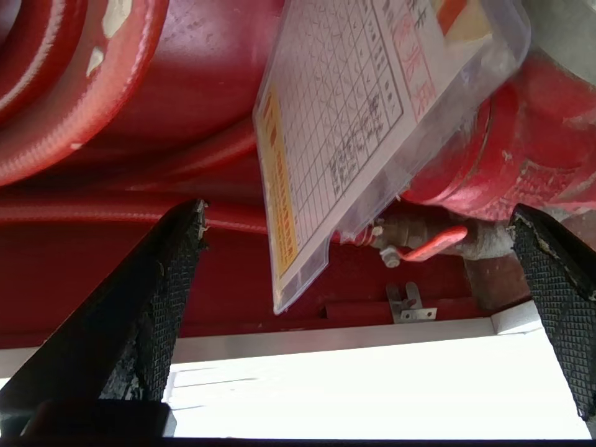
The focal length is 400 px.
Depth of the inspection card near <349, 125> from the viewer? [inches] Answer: 5.5
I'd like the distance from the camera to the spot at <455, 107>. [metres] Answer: 0.087
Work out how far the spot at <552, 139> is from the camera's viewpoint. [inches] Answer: 7.0
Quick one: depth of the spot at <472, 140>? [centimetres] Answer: 17.9
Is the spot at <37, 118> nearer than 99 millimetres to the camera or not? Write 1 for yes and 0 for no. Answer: 0
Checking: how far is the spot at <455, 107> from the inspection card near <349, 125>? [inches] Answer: 2.2
